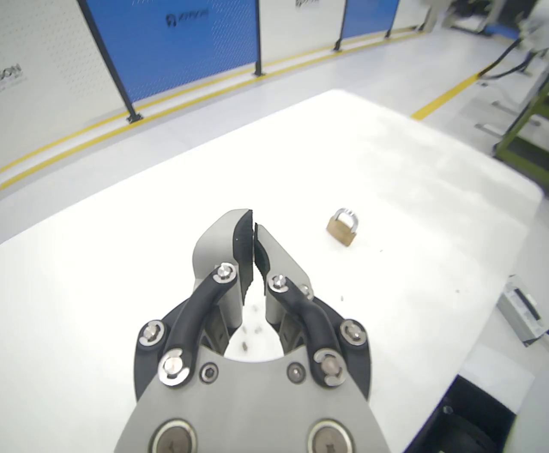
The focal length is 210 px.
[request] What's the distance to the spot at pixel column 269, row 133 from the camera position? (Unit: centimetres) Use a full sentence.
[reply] From the lens, the spot at pixel column 269, row 133 is about 50.8 cm away.
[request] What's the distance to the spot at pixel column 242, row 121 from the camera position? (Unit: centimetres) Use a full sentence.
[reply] From the lens, the spot at pixel column 242, row 121 is about 169.8 cm away.
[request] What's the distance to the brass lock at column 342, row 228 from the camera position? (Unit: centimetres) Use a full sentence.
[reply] From the lens, the brass lock at column 342, row 228 is about 31.0 cm away.
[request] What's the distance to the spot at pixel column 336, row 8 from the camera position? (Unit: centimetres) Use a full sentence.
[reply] From the lens, the spot at pixel column 336, row 8 is about 231.0 cm away.
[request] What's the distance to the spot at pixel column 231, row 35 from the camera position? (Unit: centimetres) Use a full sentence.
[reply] From the lens, the spot at pixel column 231, row 35 is about 184.3 cm away.
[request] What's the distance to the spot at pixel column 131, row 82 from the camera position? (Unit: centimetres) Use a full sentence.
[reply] From the lens, the spot at pixel column 131, row 82 is about 161.1 cm away.
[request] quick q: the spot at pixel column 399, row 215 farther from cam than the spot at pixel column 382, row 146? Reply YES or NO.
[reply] NO
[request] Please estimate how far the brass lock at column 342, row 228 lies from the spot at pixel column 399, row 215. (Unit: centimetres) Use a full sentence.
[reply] The vector from the brass lock at column 342, row 228 to the spot at pixel column 399, row 215 has a length of 13.0 cm.
